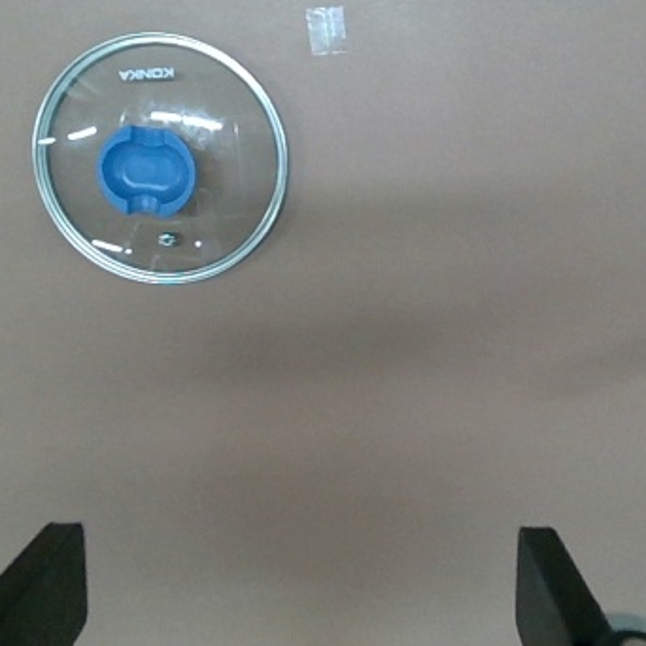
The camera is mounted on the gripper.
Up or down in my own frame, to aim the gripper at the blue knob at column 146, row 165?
up
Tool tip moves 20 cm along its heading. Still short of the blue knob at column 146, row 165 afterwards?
yes
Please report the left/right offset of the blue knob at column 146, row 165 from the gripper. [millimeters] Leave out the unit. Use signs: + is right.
-118
